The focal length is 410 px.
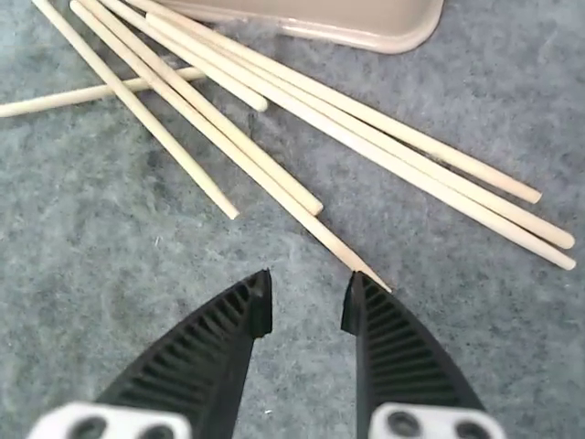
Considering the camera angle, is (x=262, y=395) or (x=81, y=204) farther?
(x=81, y=204)

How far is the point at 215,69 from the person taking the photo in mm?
173

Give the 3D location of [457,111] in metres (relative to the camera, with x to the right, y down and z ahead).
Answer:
(0.060, -0.042, 0.159)

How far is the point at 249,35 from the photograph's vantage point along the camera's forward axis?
175 mm

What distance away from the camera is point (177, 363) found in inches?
3.56

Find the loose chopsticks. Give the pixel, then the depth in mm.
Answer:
(253, 98), 168 mm

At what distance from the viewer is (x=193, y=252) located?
167mm

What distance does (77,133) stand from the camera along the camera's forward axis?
183 mm

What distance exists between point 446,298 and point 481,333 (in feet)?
0.053

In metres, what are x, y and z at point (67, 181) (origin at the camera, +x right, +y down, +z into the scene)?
(-0.102, -0.017, 0.181)

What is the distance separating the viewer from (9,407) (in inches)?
6.62

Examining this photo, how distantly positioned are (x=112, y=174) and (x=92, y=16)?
7.5 cm

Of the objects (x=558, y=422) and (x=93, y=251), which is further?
(x=93, y=251)

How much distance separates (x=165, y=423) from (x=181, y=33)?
0.520 feet

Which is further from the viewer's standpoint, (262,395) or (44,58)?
(44,58)

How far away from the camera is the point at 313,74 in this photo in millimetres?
171

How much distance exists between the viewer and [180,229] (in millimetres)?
169

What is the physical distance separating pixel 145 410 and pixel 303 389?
3.37 inches
